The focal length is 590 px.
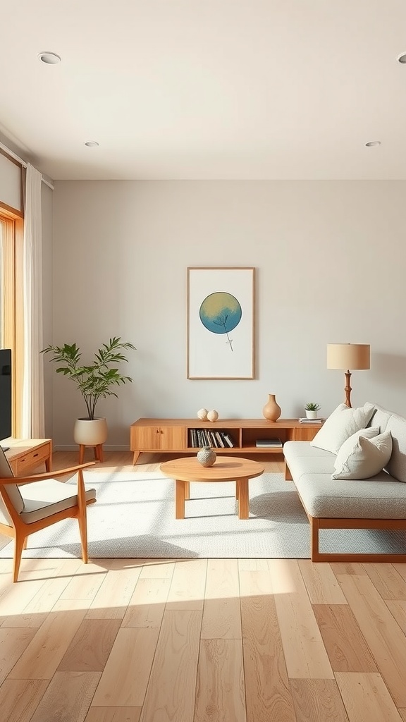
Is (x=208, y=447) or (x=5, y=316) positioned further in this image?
(x=5, y=316)

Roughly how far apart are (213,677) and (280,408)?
416cm

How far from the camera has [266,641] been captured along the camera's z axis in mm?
2410

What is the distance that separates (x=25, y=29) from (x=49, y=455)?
3.38 metres

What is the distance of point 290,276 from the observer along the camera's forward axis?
644 cm

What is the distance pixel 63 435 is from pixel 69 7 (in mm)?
4502

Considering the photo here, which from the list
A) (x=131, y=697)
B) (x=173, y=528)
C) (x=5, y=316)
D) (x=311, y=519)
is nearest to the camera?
(x=131, y=697)

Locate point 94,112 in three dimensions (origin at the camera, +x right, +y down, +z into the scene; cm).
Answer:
(-84, -191, 456)

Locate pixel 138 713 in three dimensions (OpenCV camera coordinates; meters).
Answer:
(-0.21, 1.15, 1.94)

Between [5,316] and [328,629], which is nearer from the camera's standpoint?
[328,629]

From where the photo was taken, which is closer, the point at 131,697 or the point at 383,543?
the point at 131,697

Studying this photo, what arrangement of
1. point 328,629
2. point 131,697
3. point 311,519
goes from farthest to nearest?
point 311,519 > point 328,629 > point 131,697

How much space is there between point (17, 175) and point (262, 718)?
16.3 ft

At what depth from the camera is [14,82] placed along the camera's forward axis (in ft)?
13.1

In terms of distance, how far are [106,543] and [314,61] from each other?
127 inches

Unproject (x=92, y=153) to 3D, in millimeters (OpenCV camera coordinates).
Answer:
(-1035, -1948, 5578)

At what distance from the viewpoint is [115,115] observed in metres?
4.62

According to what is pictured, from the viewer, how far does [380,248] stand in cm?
641

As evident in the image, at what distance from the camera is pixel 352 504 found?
127 inches

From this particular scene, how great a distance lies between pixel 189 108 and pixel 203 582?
3.35 m

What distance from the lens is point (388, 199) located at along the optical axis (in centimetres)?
640

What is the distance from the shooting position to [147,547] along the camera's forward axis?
11.5ft

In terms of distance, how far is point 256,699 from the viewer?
2018mm
